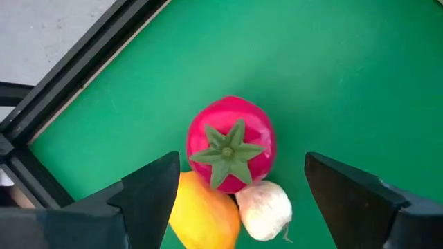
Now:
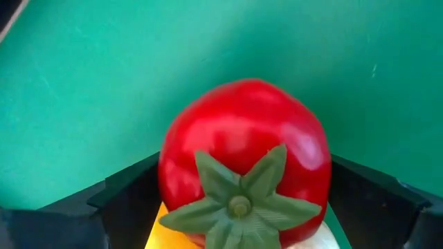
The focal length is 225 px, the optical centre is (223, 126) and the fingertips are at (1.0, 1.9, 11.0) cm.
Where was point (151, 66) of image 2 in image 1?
[179, 95]
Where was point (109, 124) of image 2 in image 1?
[152, 126]
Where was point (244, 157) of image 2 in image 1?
[227, 127]
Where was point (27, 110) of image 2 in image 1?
[98, 121]
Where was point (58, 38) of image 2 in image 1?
[123, 79]
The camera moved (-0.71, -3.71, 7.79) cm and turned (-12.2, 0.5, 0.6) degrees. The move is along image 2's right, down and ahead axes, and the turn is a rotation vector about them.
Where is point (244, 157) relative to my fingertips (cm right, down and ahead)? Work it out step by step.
In image 1: (227, 127)
Lens distortion: small
With the camera's turn undone = (227, 127) rotated by (12.2, -0.5, -0.6) degrees = (225, 78)
Parallax in y = 78 - 157 = -79 px
Pixels from centre = 78 - 126 = -48 px
Depth = (focal length * move down - pixels from centre * move ahead) / parallax = (225 * (-3.71) - (-48) * 7.79) / (-79) = (-834.75 - (-373.92)) / (-79) = -460.83 / (-79) = 5.8 cm
Right of the camera = (x - centre x) * depth / focal length = (244 - 223) * 5.8 / 225 = 0.5 cm
Down from the camera = (y - centre y) * depth / focal length = (157 - 126) * 5.8 / 225 = 0.8 cm
Offset = (right, down, depth) - fingertips = (0.5, 0.8, 5.8) - (1.0, 1.9, 11.0) = (-0.5, -1.1, -5.2) cm
Would the fingertips close on that exact spot? no
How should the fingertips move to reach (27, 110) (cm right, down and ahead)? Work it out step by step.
In image 1: (98, 121)
Lens distortion: small
With the camera's turn undone = (98, 121) rotated by (12.2, -0.5, -0.6) degrees = (92, 73)
Parallax in x = 92 - 27 = 65 px
Pixels from centre = 92 - 223 = -131 px
Depth = (focal length * move right - pixels from centre * move ahead) / parallax = (225 * (-0.71) - (-131) * 7.79) / 65 = (-159.75 - (-1020.49)) / 65 = 860.74 / 65 = 13.2 cm
Right of the camera: about -11.7 cm
Down from the camera: about -1.0 cm
Offset = (right, down, depth) - fingertips = (-11.7, -1.0, 13.2) - (1.0, 1.9, 11.0) = (-12.7, -2.9, 2.2) cm
Would the fingertips close on that exact spot? no
